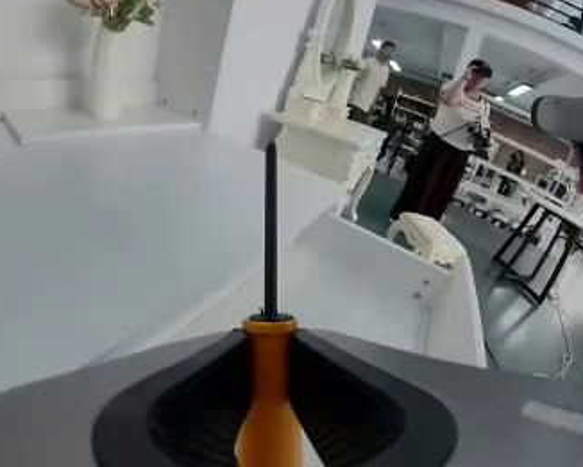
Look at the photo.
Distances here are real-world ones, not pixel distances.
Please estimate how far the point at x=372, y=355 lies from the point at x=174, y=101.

distance from the point at x=372, y=355 to the point at x=174, y=101 is roughly 725 millimetres

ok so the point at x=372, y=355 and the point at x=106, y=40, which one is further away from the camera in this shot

Checking the point at x=372, y=355 against the point at x=106, y=40, the farther from the camera turns out to be the point at x=106, y=40.

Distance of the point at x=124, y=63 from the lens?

Measured from the camera, the point at x=124, y=63 is 397 millimetres away.

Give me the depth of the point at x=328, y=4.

The camera is separated from the point at x=328, y=4 by 1021 millimetres.

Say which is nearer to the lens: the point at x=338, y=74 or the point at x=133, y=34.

Out of the point at x=338, y=74 and the point at x=133, y=34, closest to the camera is the point at x=133, y=34.

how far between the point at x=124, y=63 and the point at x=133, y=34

The estimated distance from the point at x=133, y=34 to the point at x=124, y=63 is 198 millimetres.

